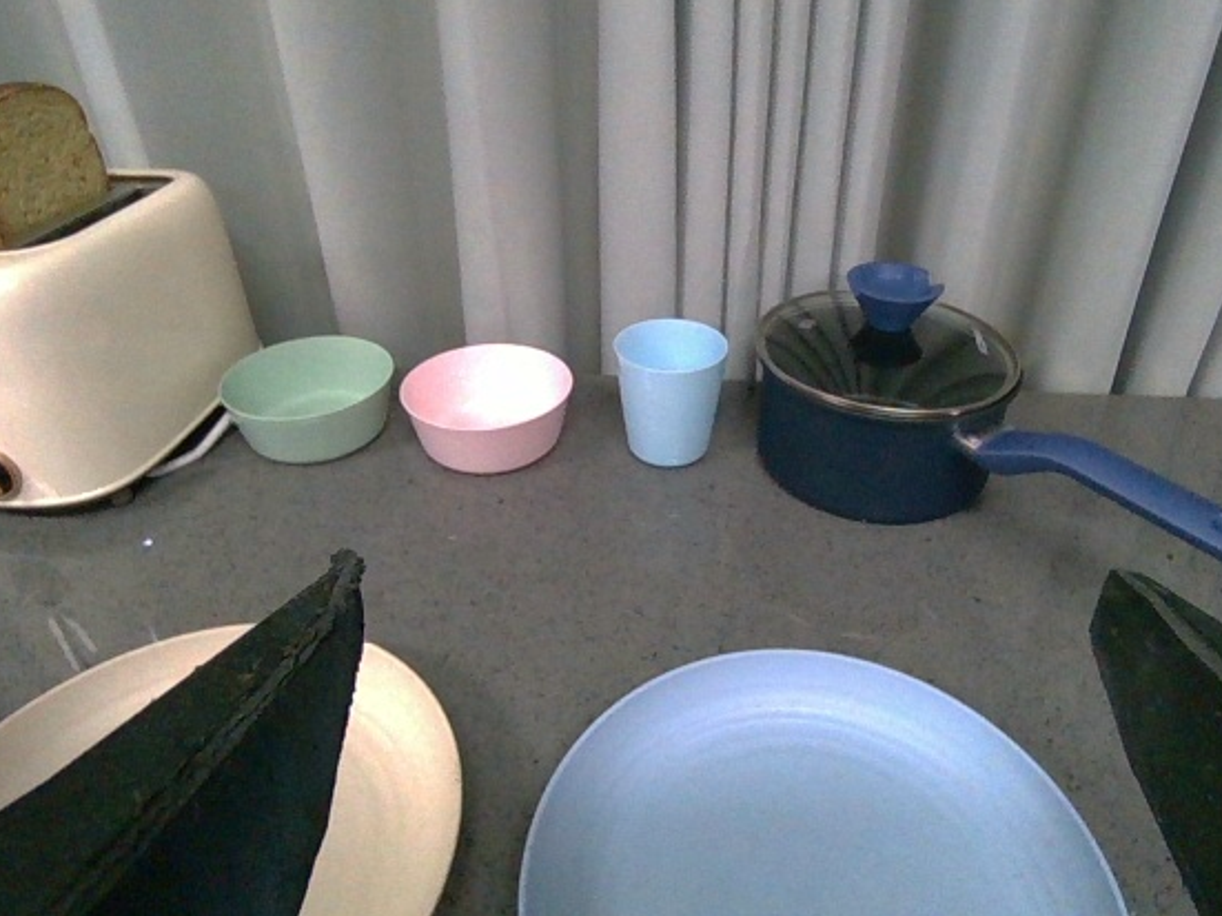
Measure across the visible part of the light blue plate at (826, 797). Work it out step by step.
Physical size ~ 20.7 cm
Opposite edges: (548, 784), (1054, 784)
Size in the image = 1054 - 548 = 506 px
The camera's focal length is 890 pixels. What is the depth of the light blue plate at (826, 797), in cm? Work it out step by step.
Distance = focal length * physical size / size in the image = 890 * 20.7 / 506 = 36.4 cm
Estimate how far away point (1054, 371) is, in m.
0.698
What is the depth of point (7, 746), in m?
0.368
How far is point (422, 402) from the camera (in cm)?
61.8
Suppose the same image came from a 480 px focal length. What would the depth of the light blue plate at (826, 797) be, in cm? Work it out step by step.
Distance = focal length * physical size / size in the image = 480 * 20.7 / 506 = 19.6 cm
